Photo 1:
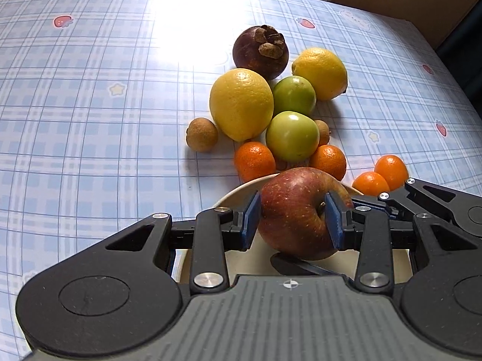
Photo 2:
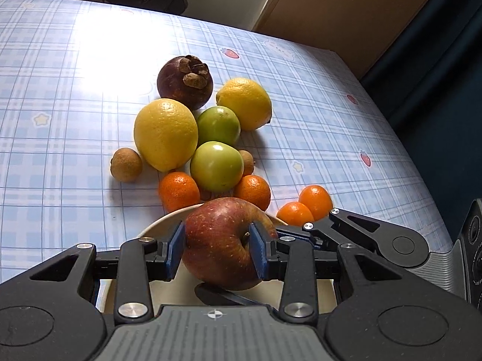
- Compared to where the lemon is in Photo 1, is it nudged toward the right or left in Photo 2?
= left
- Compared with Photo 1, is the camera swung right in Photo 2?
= yes
